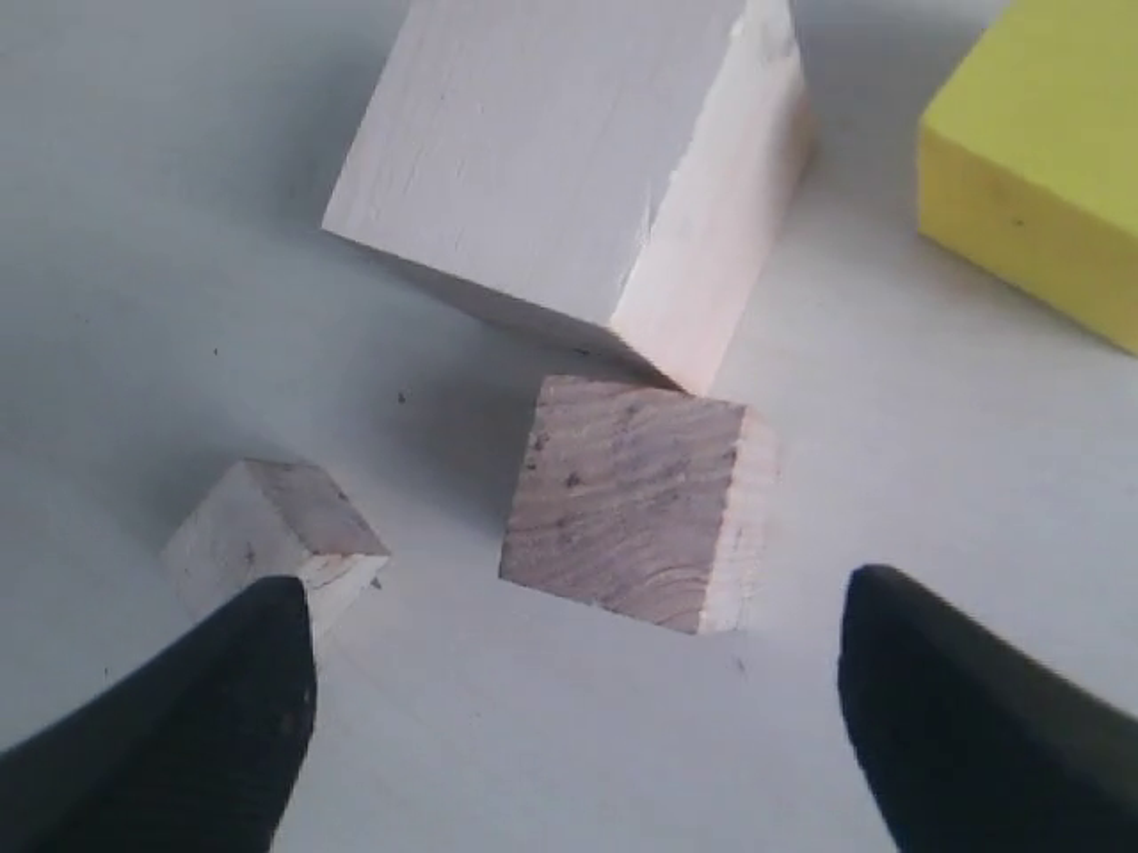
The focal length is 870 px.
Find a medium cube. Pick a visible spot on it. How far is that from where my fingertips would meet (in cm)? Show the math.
Where the fingertips would meet: at (577, 637), depth ≈ 12.0 cm
Medium cube: at (632, 500), depth ≈ 19.1 cm
Ahead = object depth − fingertip depth = 19.1 − 12.0 = 7.1 cm
Right of the fingertips ≈ 1.3 cm
Down from the fingertips ≈ -1.0 cm
Straight-line distance = √(ahead² + right² + down²) = √(7.1² + 1.3² + (-1.0)²) = 7.3 cm
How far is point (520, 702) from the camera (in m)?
0.246
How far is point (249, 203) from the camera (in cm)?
32.1
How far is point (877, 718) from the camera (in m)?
0.108
